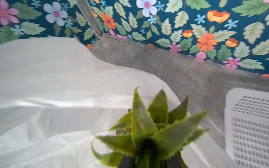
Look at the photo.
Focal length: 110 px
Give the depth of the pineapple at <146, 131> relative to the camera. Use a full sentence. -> Looking through the camera, the pineapple at <146, 131> is about 71 mm away.
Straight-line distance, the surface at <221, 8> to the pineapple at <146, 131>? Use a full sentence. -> The distance from the surface at <221, 8> to the pineapple at <146, 131> is 396 mm.
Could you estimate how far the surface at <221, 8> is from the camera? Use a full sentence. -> From where the picture was taken, the surface at <221, 8> is about 275 mm away.
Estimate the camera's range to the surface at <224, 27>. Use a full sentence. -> The range from the camera to the surface at <224, 27> is 308 mm.
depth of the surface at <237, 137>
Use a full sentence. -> The z-distance from the camera to the surface at <237, 137> is 303 mm.
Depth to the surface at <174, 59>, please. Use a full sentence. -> From where the picture was taken, the surface at <174, 59> is about 480 mm away.
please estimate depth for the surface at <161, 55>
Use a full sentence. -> The surface at <161, 55> sits 506 mm from the camera.
